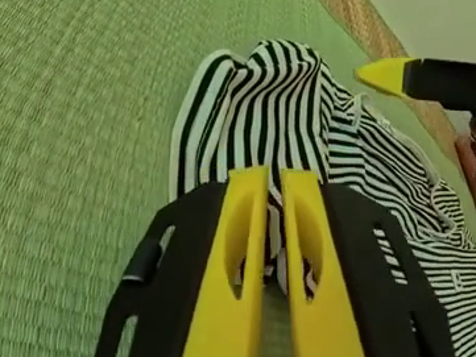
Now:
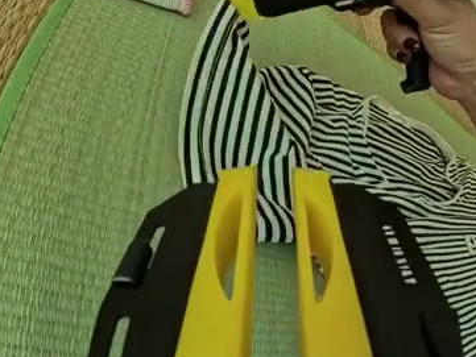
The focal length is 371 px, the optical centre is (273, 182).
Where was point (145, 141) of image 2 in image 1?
[44, 87]
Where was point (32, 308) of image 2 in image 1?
out of view
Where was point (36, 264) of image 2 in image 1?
out of view
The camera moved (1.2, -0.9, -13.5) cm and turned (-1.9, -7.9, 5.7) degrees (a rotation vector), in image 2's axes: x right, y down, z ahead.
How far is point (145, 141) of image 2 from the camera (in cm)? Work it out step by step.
Match in image 1: (44, 87)
Lens distortion: too large to triangulate
Depth by eye ≈ 32.1 cm
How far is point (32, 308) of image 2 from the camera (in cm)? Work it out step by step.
Match in image 1: out of view, so can't triangulate
Depth by eye ≈ 20.1 cm
